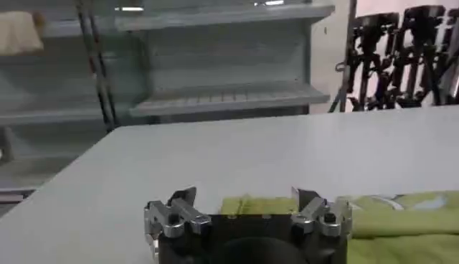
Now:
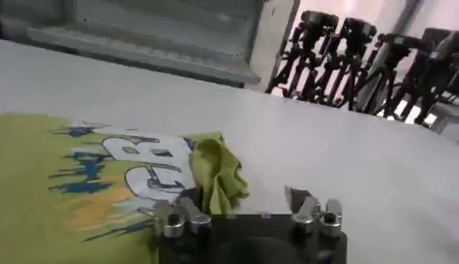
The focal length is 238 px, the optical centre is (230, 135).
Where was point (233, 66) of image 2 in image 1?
[297, 91]
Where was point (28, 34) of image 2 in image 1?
[130, 112]
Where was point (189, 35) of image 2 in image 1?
[247, 74]
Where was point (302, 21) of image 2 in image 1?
[354, 28]
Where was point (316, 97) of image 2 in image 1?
[392, 97]
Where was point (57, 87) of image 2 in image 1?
[190, 154]
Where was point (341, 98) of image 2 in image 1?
[421, 90]
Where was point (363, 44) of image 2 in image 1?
[432, 27]
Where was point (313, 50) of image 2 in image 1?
[375, 52]
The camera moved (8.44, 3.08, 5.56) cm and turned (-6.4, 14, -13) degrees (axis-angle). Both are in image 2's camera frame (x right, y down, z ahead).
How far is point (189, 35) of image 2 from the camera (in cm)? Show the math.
In image 1: (247, 74)
Lens distortion: small
With the camera's turn undone = (247, 74) rotated by (6.4, -14, 13) degrees = (206, 43)
Shift in x = 206 − 189 = 17 px
Pixels from centre = 206 − 230 = -24 px
Depth = (focal length × move right − pixels from centre × move ahead) ÷ shift = (238 × 8.44 − (-24) × 5.56) ÷ 17 = (2008.72 − (-133.44)) ÷ 17 = 2142.16 ÷ 17 = 126.0 cm
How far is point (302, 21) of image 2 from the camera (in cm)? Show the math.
In image 1: (354, 28)
Lens distortion: small
With the camera's turn undone = (354, 28) rotated by (6.4, -14, 13) degrees = (314, 31)
Shift in x = 314 − 302 = 12 px
Pixels from centre = 314 − 230 = 84 px
Depth = (focal length × move right − pixels from centre × move ahead) ÷ shift = (238 × 8.44 − 84 × 5.56) ÷ 12 = (2008.72 − 467.04) ÷ 12 = 1541.68 ÷ 12 = 128.5 cm
